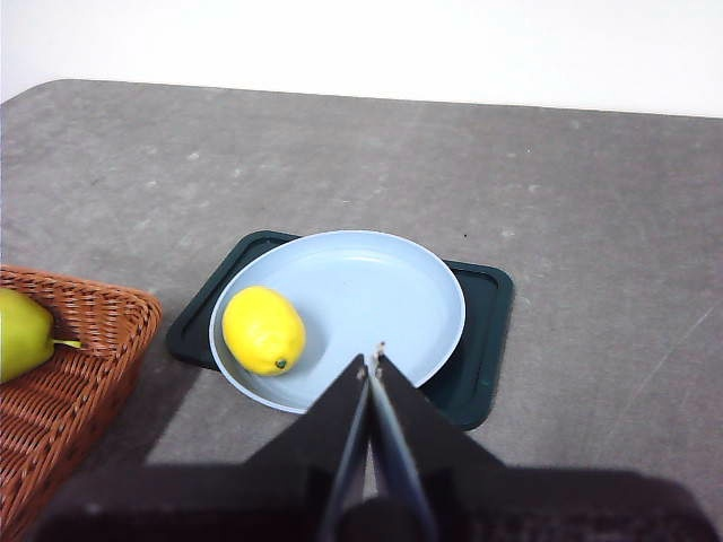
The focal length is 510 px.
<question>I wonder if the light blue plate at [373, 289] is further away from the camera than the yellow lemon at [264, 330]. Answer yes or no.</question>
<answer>yes</answer>
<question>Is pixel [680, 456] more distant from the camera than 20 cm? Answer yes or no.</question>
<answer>yes</answer>
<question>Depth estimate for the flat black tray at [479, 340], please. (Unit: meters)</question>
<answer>0.400 m</answer>
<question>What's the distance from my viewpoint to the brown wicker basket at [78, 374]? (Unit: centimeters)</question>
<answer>40.3 cm</answer>
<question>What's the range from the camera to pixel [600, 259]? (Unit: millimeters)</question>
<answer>465 mm</answer>
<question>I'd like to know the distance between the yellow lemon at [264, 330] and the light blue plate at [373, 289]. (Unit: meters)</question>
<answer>0.118 m</answer>
